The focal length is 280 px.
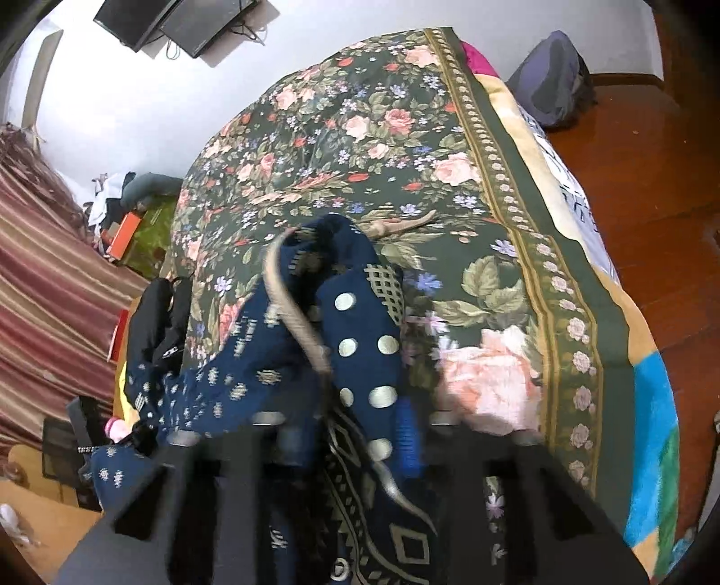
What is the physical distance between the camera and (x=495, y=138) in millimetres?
282

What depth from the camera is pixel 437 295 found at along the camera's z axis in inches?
5.67

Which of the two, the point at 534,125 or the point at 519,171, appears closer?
the point at 519,171

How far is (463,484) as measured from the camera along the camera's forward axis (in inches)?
2.08

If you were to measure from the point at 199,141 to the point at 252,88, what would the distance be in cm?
45.5

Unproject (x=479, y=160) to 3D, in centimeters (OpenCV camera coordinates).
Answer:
(15.0, -16.1, 27.6)

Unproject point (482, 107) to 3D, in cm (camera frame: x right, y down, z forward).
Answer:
(19.9, -29.0, 31.7)

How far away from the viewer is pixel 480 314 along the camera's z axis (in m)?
0.13

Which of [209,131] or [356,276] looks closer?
[356,276]

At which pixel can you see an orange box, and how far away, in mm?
(126, 234), 1170 mm

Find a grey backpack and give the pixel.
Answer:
(554, 81)

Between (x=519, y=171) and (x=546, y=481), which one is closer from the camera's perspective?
(x=546, y=481)

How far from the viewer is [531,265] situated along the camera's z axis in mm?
146

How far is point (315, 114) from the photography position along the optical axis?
1.319 feet

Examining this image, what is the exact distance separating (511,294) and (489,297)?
1.4 centimetres

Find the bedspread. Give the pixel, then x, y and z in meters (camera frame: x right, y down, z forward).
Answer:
[360,135], at (0.014, -0.261, 0.396)

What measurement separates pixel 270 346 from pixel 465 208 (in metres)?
0.22

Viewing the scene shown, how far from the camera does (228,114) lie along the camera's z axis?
1083mm

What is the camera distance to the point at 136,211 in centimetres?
120.8

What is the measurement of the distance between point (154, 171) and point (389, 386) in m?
1.95
